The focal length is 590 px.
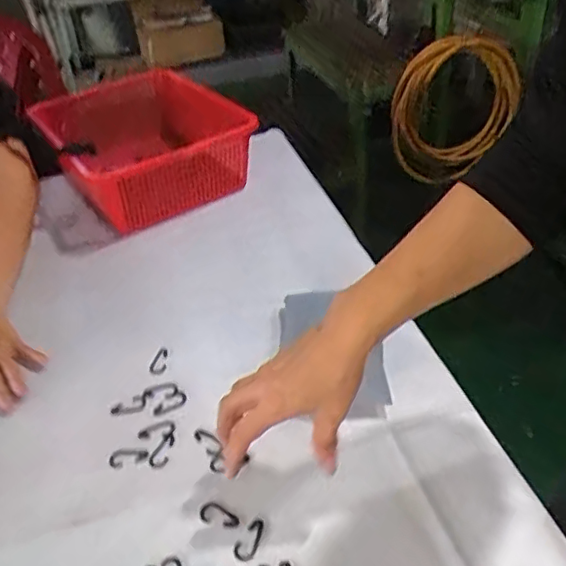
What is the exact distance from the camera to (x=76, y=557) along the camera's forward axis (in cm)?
49.4

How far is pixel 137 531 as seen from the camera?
516 millimetres

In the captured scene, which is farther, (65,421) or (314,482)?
(65,421)

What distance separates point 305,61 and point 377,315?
5.209ft

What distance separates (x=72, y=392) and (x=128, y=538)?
0.572 feet

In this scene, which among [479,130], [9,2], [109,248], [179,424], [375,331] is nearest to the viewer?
[375,331]

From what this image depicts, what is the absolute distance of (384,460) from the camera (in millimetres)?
541

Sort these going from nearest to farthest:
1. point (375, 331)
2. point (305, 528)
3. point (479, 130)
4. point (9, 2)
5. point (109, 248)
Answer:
point (375, 331) → point (305, 528) → point (109, 248) → point (479, 130) → point (9, 2)

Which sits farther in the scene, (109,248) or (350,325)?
(109,248)

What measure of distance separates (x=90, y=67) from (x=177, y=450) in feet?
7.242

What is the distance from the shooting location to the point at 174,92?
3.426 feet

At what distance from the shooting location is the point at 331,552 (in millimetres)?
477

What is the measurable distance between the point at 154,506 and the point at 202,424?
3.48 inches

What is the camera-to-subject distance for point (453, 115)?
1.555 meters

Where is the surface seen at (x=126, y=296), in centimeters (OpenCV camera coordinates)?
(-19.5, 1.7, 73.2)

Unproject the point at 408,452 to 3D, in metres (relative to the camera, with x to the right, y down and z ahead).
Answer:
(0.116, 0.157, 0.544)

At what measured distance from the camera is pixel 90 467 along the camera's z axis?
0.558 meters

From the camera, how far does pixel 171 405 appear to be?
0.605 m

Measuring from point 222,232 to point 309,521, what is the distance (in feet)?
1.497

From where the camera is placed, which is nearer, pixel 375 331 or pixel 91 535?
pixel 375 331

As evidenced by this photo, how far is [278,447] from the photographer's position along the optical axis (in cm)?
55.7

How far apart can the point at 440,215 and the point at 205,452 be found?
1.027ft

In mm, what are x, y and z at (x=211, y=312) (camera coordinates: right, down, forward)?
(-88, 36, 721)
